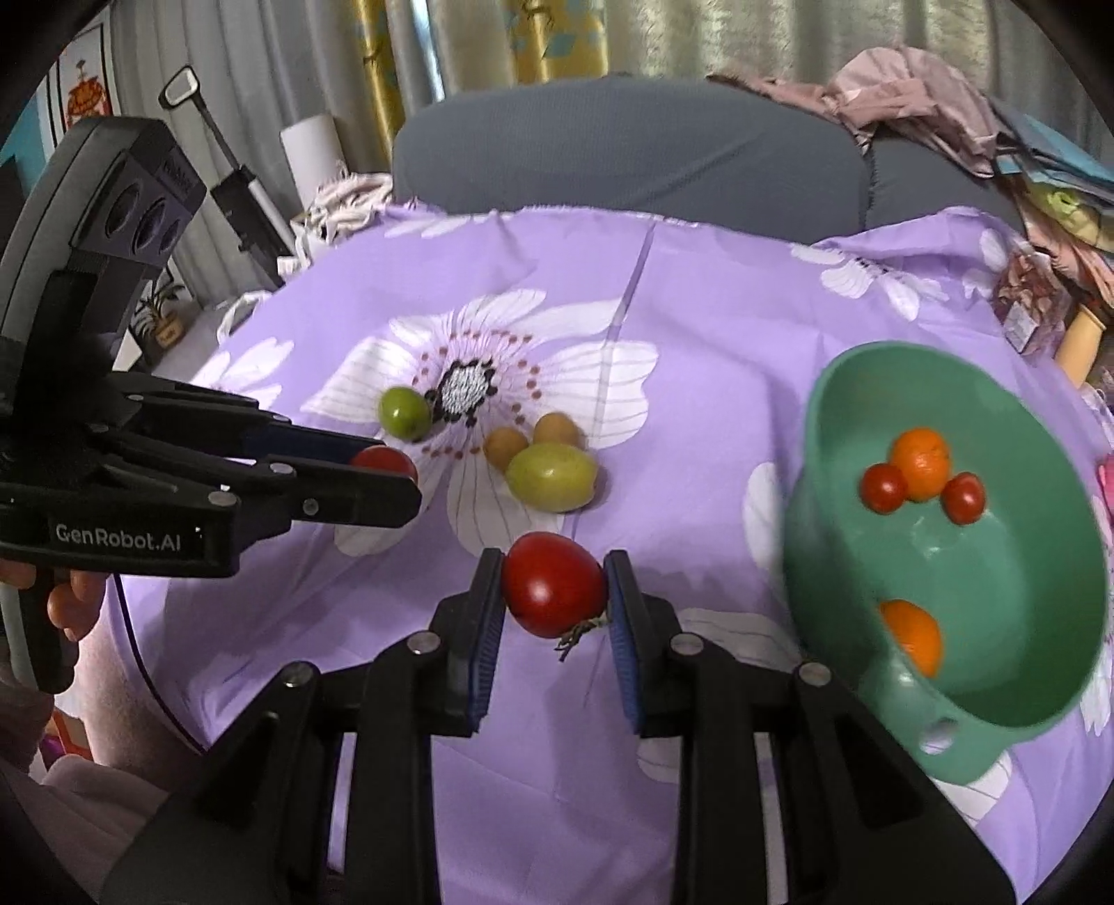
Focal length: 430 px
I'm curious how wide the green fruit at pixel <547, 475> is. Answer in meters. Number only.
0.044
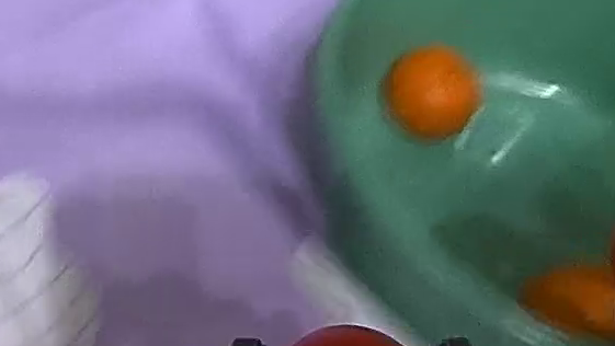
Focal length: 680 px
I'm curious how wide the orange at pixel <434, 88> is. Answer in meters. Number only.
0.042
